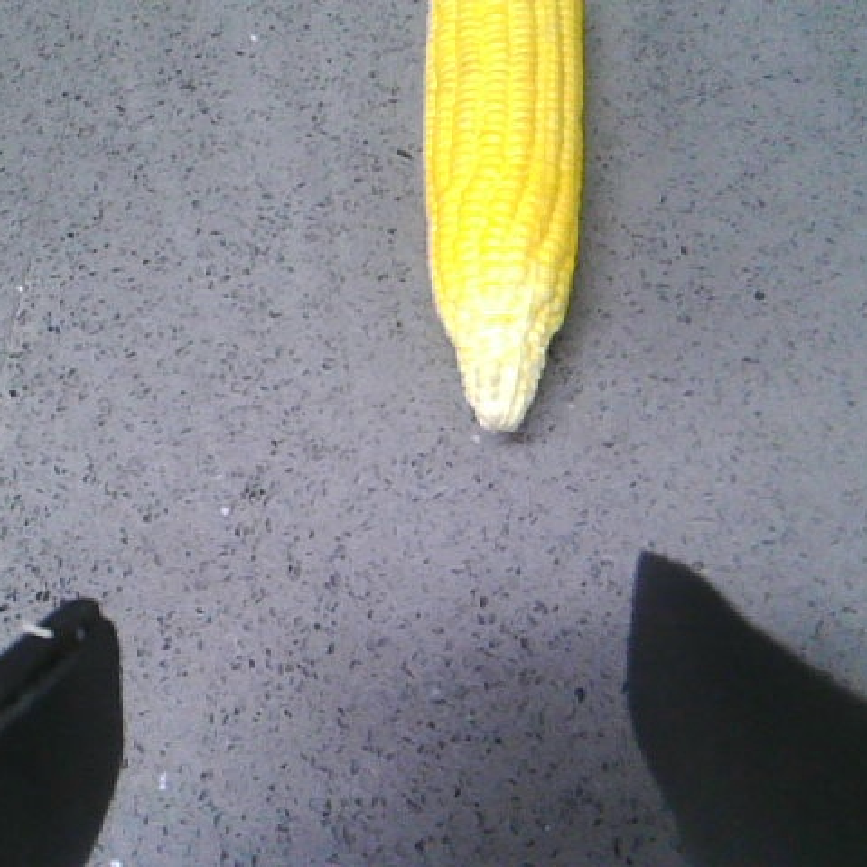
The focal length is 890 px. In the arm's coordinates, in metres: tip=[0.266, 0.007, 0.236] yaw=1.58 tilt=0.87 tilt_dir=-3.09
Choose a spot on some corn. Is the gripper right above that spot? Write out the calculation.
Corn: pixel (503, 64)
Spot straight below the gripper: (412, 779)
Error right in the picture ≈ 0.036 m
Error up in the picture ≈ 0.196 m
Picture right, in the arm's axes = (cos(yaw), sin(yaw)) = (cos(1.58), sin(1.58)) = (-0.009, 1.000)
Picture up, in the arm's axes = (-sin(yaw), cos(yaw)) = (-1.000, -0.009)
Move = error right × picture right + error up × picture up = 0.036 × (-0.009, 1.000) + 0.196 × (-1.000, -0.009) = (-0.196, 0.034) m
New position = tip + move = (0.266, 0.007) + (-0.196, 0.034) = (0.070, 0.041) m
Length of the move = √((-0.196)² + 0.034²) = 0.199 m
Lined up (within 0.02 m)? 0.199 ≥ 0.02, so no
